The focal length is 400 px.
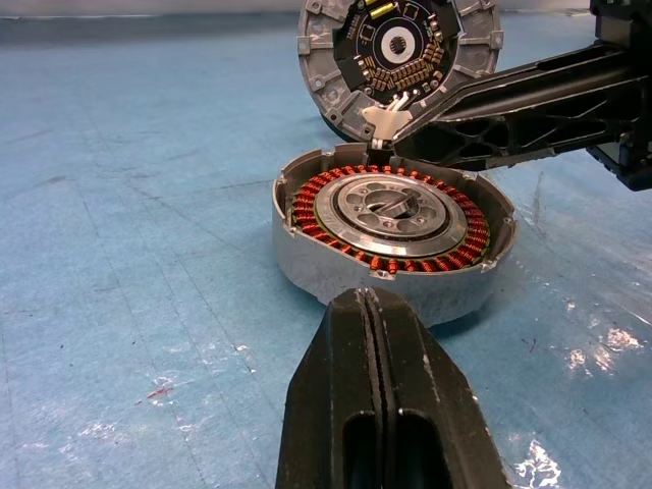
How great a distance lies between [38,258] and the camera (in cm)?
15.4

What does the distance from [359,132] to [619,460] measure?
0.495ft

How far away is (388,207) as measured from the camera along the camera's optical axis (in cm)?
15.4

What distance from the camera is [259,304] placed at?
0.148 metres

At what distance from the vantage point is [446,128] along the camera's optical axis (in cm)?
12.4

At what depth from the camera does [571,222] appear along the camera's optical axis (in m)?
0.209

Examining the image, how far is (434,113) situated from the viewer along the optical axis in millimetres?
129

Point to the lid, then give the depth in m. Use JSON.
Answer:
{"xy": [398, 57], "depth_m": 0.180}

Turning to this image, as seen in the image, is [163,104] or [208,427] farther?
[163,104]

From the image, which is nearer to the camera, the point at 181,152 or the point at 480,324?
the point at 480,324

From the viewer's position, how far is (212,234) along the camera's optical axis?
0.176m

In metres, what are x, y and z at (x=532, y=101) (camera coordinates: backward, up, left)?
(-0.116, 0.043, -0.060)

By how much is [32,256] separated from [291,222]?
103 millimetres

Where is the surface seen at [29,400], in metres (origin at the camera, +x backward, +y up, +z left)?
(-0.112, -0.043, 0.084)

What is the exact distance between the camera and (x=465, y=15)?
0.568 feet

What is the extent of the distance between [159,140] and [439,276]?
0.631ft

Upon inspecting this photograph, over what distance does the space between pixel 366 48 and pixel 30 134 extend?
0.637 ft

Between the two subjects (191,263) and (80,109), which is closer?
(191,263)

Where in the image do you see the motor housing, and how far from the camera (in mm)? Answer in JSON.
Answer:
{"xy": [392, 241], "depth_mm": 139}
